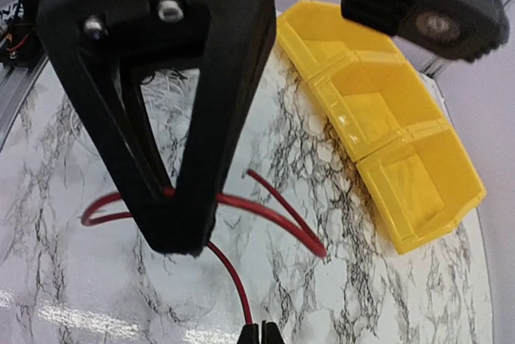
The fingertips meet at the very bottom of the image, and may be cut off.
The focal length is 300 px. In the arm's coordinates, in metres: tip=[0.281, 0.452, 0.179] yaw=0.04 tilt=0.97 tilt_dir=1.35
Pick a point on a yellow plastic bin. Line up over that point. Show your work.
Yellow plastic bin: at (423, 182)
Spot straight below the gripper: (192, 327)
Gap right in the picture ≈ 0.326 m
Gap up in the picture ≈ 0.188 m
Picture right, in the arm's axes = (cos(yaw), sin(yaw)) = (cos(0.04), sin(0.04)) = (0.999, 0.040)
Picture up, in the arm's axes = (-sin(yaw), cos(yaw)) = (-0.040, 0.999)
Move = gap right × picture right + gap up × picture up = 0.326 × (0.999, 0.040) + 0.188 × (-0.040, 0.999) = (0.318, 0.201) m
Target = tip + move = (0.281, 0.452) + (0.318, 0.201) = (0.599, 0.653) m
Distance to move = √(0.318² + 0.201²) = 0.376 m
Lined up to begin with (within 0.02 m)? 0.376 ≥ 0.02, so no
